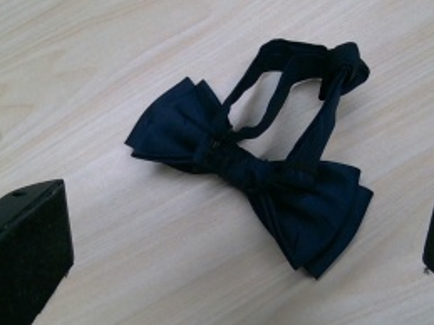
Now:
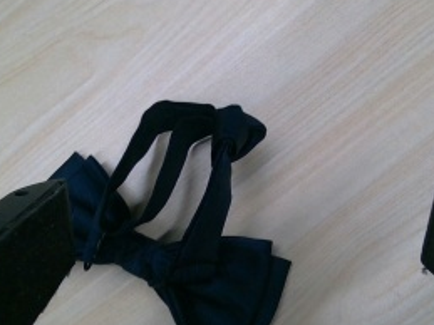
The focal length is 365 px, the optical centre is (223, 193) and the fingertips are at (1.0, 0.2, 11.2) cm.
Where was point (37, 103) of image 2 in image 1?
[155, 33]
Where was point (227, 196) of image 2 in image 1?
[330, 125]
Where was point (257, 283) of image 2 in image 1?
[344, 204]
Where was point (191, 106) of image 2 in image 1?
[305, 46]
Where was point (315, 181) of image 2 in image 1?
[401, 129]
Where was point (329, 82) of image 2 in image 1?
[422, 47]
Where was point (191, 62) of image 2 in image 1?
[300, 16]
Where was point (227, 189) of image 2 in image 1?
[332, 119]
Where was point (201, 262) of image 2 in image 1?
[305, 172]
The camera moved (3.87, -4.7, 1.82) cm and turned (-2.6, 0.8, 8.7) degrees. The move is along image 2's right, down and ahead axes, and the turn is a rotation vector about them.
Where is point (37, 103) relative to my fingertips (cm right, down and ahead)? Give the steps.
In image 1: (155, 33)
Lens distortion: small
With the camera's turn undone = (155, 33) rotated by (2.6, -0.8, -8.7) degrees = (123, 25)
Disparity in x = 123 − 37 = 86 px
Pixels from centre = 123 − 223 = -100 px
Depth = (focal length × move right − pixels from centre × move ahead) / disparity = (365 × 3.87 − (-100) × 1.82) / 86 = (1412.55 − (-182)) / 86 = 1594.55 / 86 = 18.5 cm
Right of the camera = (x − centre x) × depth / focal length = (37 − 223) × 18.5 / 365 = -9.4 cm
Down from the camera = (y − centre y) × depth / focal length = (103 − 193) × 18.5 / 365 = -4.6 cm
From the fingertips = (right, down, depth) − fingertips = (-9.4, -4.6, 18.5) − (1.0, 0.2, 11.2) = (-10.4, -4.8, 7.3) cm
Between the fingers? no
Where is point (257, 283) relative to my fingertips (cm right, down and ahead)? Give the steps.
In image 1: (344, 204)
Lens distortion: small
With the camera's turn undone = (344, 204) rotated by (2.6, -0.8, -8.7) degrees = (337, 170)
Disparity in y = 170 − 283 = -113 px
Pixels from centre = 170 − 193 = -23 px
Depth = (focal length × move down − pixels from centre × move ahead) / disparity = (365 × (-4.7) − (-23) × 1.82) / (-113) = (-1715.5 − (-41.86)) / (-113) = -1673.64 / (-113) = 14.8 cm
Right of the camera = (x − centre x) × depth / focal length = (257 − 223) × 14.8 / 365 = 1.4 cm
Down from the camera = (y − centre y) × depth / focal length = (283 − 193) × 14.8 / 365 = 3.6 cm
From the fingertips = (right, down, depth) − fingertips = (1.4, 3.6, 14.8) − (1.0, 0.2, 11.2) = (0.4, 3.4, 3.6) cm
Between the fingers? no
